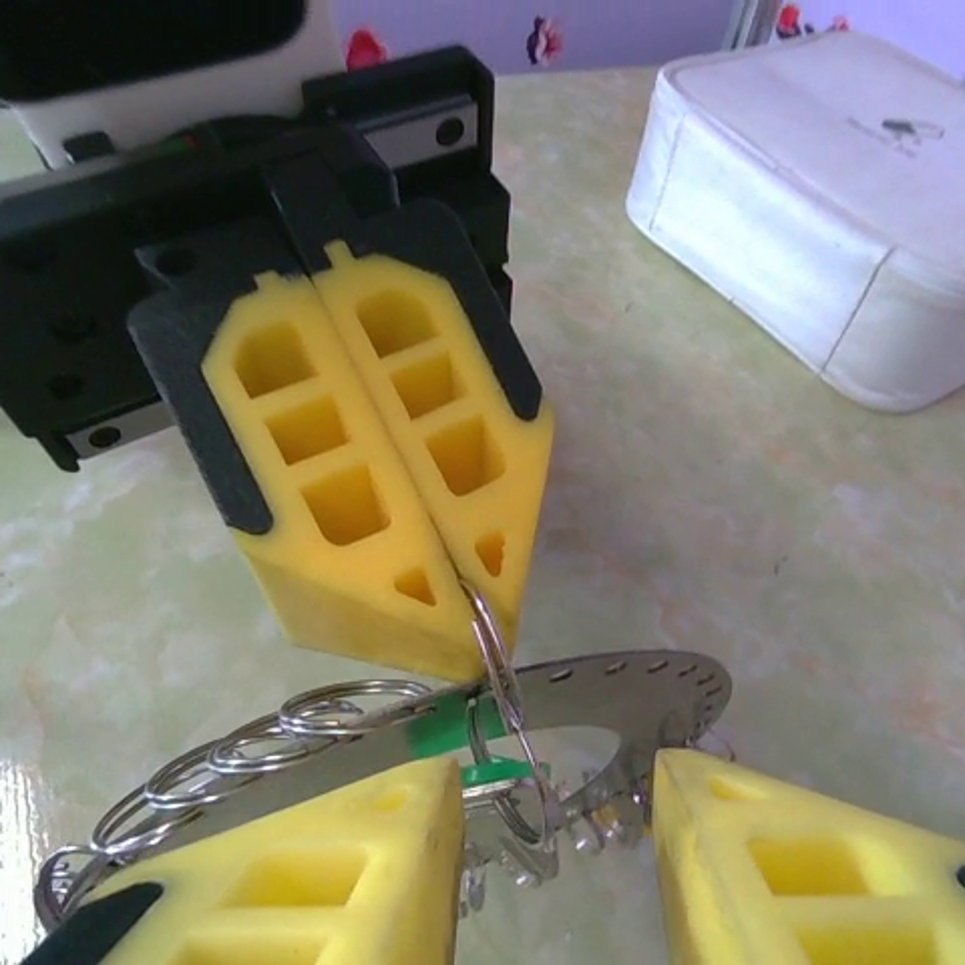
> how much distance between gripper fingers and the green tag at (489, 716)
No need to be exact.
about 2 cm
